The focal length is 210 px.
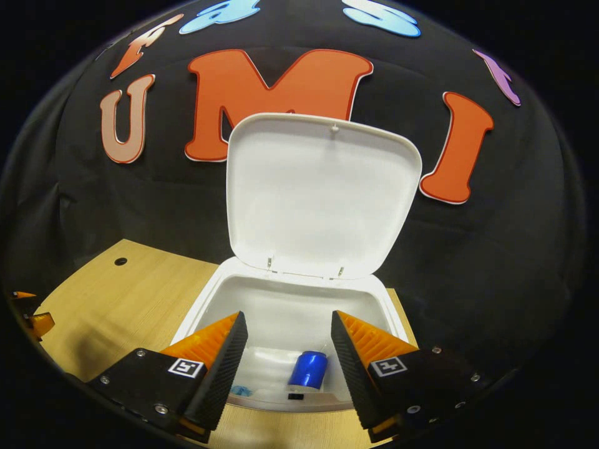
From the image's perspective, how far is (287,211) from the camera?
196mm

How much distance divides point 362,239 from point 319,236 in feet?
0.152

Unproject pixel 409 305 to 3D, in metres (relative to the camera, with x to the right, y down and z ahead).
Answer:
(0.394, 0.317, 0.574)

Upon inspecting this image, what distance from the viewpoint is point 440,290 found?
515 mm

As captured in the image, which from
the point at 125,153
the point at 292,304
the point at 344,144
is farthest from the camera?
the point at 125,153

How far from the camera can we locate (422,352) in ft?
0.207

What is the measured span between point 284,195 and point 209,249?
452 millimetres

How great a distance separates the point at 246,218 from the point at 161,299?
1.480 feet

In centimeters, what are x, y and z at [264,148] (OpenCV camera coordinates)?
(-3.0, -7.7, 16.4)

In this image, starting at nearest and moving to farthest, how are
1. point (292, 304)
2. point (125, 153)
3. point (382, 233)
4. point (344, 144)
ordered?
point (344, 144), point (382, 233), point (292, 304), point (125, 153)

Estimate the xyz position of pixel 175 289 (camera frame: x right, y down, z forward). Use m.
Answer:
(-0.355, 0.210, 0.465)

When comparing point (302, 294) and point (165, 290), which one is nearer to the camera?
point (302, 294)

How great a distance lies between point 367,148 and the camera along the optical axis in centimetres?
15.7

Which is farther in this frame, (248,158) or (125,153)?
(125,153)

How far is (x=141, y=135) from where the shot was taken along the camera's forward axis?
31.8 centimetres

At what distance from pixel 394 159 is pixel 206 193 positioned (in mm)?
392

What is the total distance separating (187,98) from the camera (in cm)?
27.2

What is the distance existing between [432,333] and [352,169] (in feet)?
2.451

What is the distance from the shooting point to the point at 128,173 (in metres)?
0.396

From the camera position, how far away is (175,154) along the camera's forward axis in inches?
13.97

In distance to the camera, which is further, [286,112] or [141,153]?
[141,153]

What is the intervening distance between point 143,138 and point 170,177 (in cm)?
14.3

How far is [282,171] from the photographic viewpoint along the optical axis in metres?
0.175
